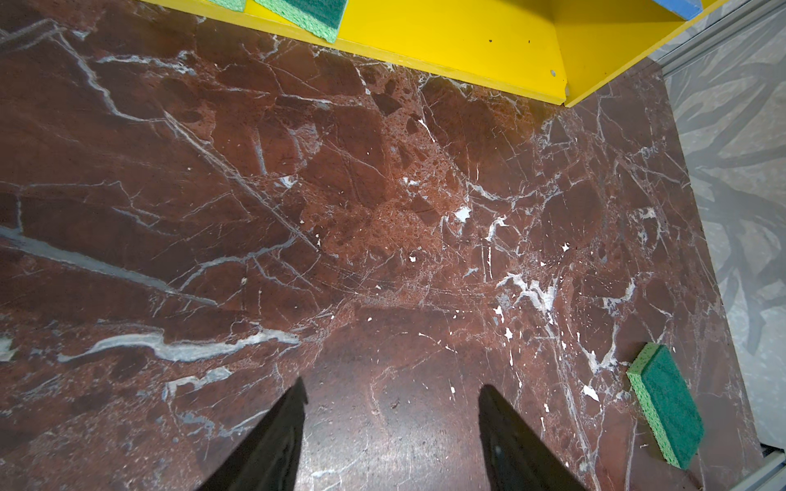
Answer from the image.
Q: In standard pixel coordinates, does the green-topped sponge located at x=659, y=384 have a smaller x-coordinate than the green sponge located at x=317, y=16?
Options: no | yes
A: no
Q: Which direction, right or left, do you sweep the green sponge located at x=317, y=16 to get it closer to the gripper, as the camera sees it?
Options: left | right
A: right
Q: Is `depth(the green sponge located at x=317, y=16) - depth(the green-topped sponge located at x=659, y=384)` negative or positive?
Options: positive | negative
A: negative
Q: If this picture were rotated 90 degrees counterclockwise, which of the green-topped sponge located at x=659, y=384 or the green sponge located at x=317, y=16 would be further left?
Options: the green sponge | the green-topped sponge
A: the green sponge
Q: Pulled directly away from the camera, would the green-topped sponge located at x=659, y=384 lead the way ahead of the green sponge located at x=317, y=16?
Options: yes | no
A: yes
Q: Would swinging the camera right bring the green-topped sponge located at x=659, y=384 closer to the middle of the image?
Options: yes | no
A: yes
